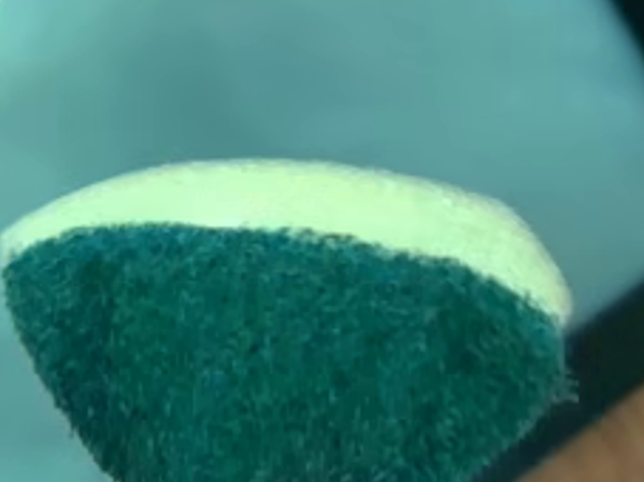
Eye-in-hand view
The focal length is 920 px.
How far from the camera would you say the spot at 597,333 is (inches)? Its depth is about 9.9 inches.
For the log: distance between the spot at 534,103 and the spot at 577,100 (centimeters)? The distance is about 1.3 centimeters.
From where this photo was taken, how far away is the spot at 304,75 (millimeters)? The spot at 304,75 sits about 244 millimeters away.
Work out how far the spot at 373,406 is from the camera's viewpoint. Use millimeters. Estimated at 83 millimeters.
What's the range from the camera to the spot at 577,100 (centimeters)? I'd estimate 26.6 centimeters.
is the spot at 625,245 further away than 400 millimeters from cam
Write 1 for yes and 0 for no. 0
